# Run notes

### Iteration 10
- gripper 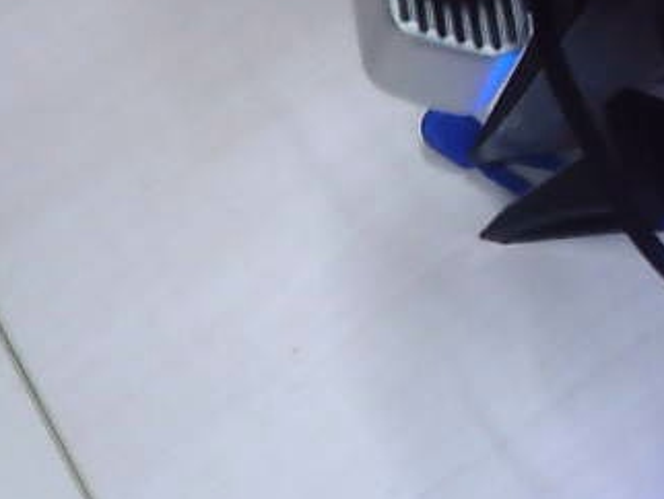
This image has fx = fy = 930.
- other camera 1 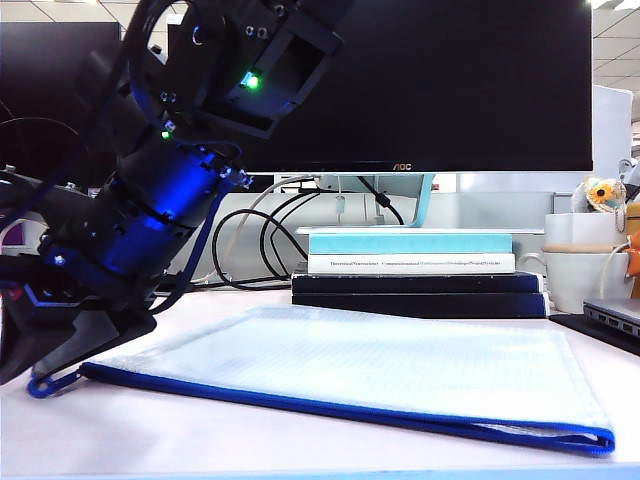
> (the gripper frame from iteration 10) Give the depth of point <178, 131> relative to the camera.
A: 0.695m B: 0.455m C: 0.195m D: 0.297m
D
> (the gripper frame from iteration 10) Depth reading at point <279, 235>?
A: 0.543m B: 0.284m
B

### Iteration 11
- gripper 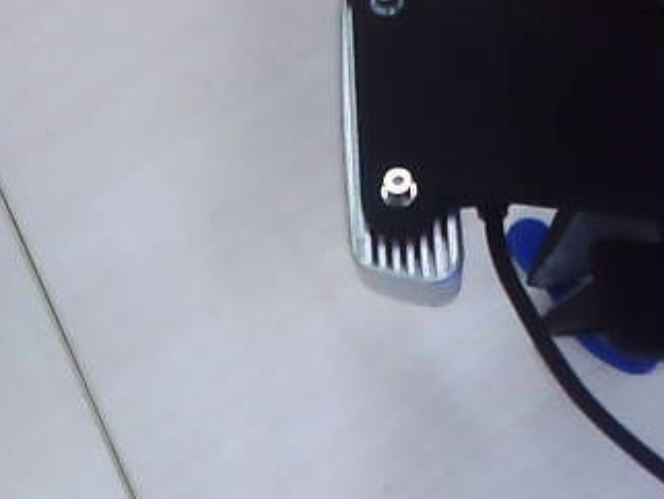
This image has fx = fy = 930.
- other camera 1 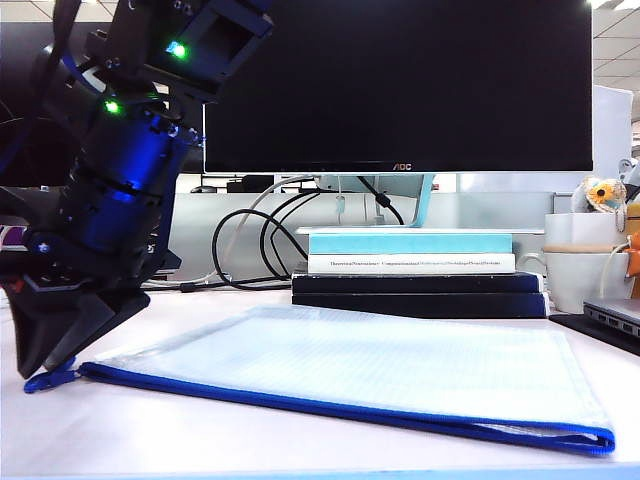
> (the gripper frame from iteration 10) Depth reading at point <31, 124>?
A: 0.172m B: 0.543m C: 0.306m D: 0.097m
C
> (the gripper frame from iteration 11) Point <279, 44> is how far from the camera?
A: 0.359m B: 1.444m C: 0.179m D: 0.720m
A
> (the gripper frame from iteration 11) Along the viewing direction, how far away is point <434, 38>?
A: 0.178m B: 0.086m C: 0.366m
A
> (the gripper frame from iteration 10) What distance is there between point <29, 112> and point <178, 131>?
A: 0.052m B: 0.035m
A
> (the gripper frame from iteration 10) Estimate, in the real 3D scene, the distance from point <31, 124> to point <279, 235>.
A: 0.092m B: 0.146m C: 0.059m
A
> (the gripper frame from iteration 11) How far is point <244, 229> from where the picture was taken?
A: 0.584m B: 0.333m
B
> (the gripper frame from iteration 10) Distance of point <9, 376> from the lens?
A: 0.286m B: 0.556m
A
